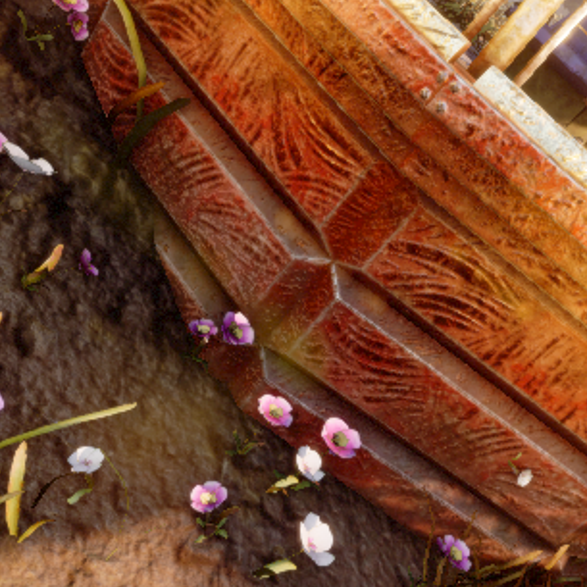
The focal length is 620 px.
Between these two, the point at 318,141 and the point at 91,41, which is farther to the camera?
the point at 91,41

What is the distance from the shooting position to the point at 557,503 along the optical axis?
2.74m

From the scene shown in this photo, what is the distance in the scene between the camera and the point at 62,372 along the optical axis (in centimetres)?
250

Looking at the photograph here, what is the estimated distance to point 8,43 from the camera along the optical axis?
3.02 metres

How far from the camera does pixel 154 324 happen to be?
2899 mm

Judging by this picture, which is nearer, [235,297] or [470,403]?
[470,403]

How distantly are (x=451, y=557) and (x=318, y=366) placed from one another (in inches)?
38.6

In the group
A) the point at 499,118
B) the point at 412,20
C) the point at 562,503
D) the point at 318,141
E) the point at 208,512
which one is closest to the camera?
the point at 499,118

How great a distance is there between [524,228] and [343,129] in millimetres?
839

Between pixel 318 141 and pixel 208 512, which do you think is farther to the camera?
pixel 318 141

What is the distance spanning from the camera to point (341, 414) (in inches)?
112

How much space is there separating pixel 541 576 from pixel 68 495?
230 centimetres

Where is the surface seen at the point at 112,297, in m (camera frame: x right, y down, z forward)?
(-0.73, 0.01, 2.82)

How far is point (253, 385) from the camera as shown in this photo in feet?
9.40

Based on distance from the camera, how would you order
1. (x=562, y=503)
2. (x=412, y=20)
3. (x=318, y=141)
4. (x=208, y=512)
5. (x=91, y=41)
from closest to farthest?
(x=412, y=20)
(x=208, y=512)
(x=318, y=141)
(x=562, y=503)
(x=91, y=41)

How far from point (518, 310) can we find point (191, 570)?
1516 millimetres

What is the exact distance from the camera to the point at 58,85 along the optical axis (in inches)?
123

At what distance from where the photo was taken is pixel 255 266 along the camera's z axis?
107 inches

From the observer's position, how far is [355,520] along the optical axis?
2.84 m

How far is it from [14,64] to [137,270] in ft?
3.44

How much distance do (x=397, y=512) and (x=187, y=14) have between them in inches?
98.5

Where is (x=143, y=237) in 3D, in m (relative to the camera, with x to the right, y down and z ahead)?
(-0.66, -0.26, 3.05)

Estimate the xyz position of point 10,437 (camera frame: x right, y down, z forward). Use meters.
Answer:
(-0.87, 0.46, 2.23)
